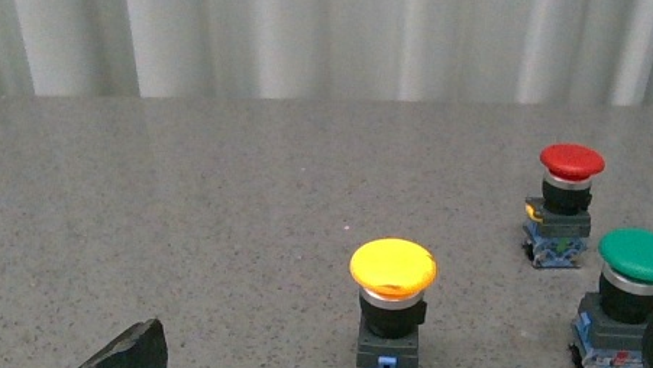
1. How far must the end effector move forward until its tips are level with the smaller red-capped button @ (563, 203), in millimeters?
240
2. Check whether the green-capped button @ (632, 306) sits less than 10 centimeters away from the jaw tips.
no
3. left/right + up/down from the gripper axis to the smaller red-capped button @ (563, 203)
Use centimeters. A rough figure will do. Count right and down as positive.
[+13, +11]
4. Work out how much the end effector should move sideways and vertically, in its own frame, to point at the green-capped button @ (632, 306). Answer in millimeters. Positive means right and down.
[+127, +103]
